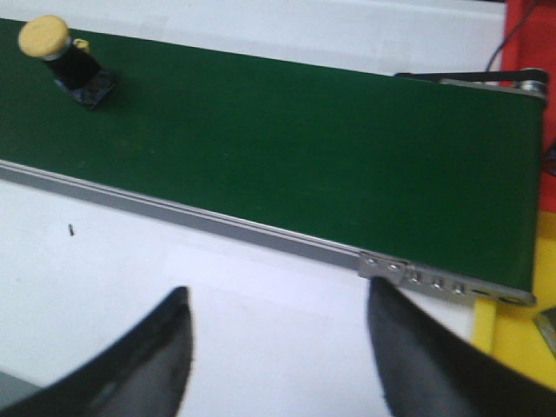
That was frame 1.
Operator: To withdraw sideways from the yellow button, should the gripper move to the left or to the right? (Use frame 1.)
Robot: right
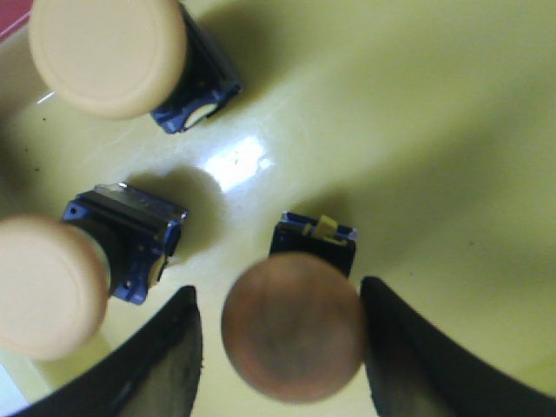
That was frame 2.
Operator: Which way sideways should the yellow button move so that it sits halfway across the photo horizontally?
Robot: right
